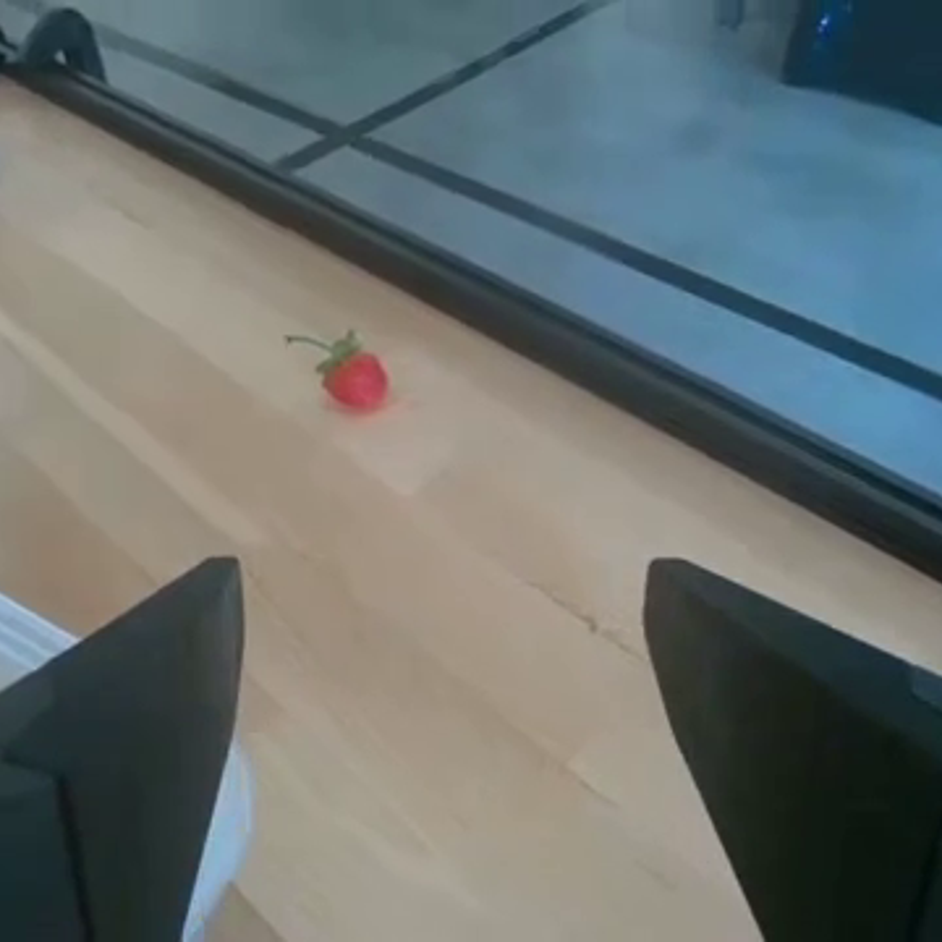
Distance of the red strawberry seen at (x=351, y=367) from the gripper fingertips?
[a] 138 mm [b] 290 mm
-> b
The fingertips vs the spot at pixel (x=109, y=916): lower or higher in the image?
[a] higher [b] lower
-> a
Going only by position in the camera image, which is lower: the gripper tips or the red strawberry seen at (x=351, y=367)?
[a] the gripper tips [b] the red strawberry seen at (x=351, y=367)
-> a
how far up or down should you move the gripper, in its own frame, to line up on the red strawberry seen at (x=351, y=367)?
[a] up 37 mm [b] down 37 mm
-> b
